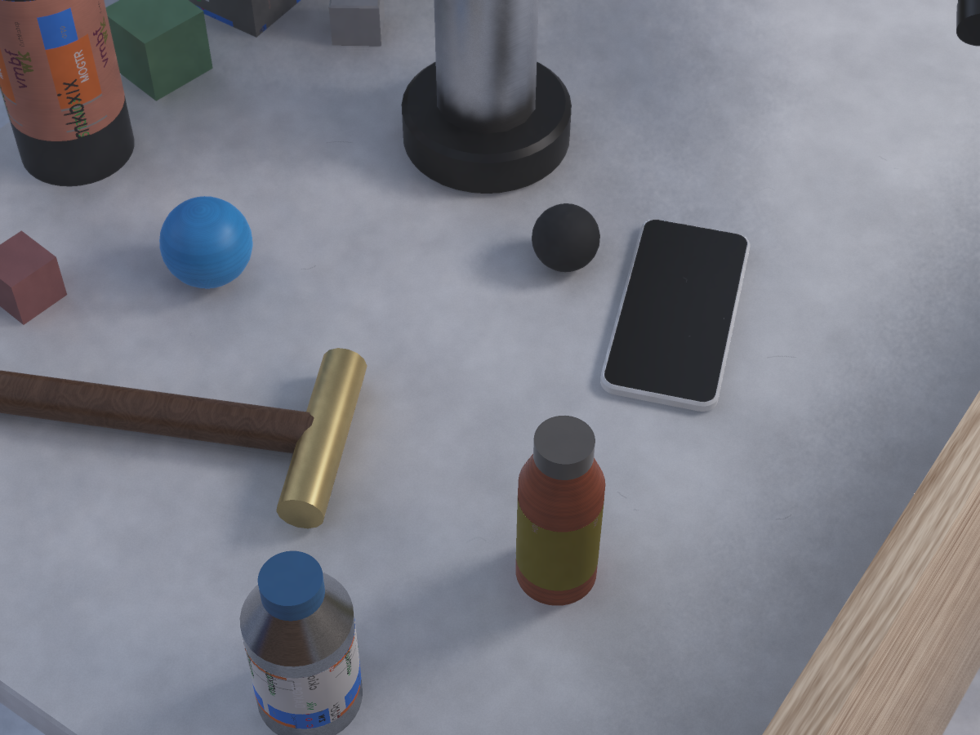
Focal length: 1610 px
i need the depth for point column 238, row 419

913 millimeters.

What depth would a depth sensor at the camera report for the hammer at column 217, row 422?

913 millimeters.

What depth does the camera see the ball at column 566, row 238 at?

989 millimeters.

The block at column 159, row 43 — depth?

1096 millimeters.

